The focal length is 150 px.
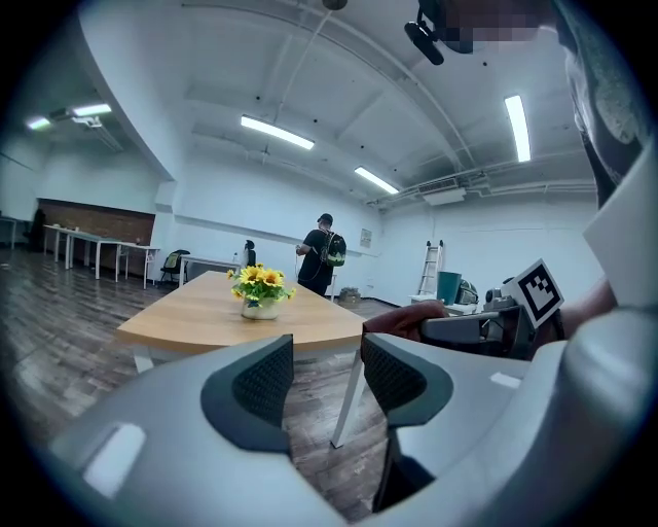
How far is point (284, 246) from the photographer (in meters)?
3.672

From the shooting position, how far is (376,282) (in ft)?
16.370

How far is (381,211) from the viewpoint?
16.864ft

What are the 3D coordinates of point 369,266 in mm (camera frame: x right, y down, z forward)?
(1361, 209, 5030)

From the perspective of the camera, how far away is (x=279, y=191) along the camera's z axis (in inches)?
134.94

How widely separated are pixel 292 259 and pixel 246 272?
3.375m

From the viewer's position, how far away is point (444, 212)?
3408 mm

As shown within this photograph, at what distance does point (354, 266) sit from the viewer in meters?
4.713

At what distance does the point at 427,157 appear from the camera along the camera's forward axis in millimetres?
2650

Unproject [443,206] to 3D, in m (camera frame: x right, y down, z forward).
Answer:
(3.054, -1.419, 3.443)

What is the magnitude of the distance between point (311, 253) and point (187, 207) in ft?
9.745

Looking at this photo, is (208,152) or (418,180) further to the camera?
(418,180)

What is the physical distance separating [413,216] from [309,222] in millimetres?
3053

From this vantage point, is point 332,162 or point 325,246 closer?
point 325,246

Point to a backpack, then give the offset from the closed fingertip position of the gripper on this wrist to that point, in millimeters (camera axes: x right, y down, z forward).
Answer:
[323, 252], offset (-69, -136, 1688)

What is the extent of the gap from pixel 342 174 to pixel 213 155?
3.157 meters

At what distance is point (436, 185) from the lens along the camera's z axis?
109.99 inches

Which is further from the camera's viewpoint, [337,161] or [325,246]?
[337,161]
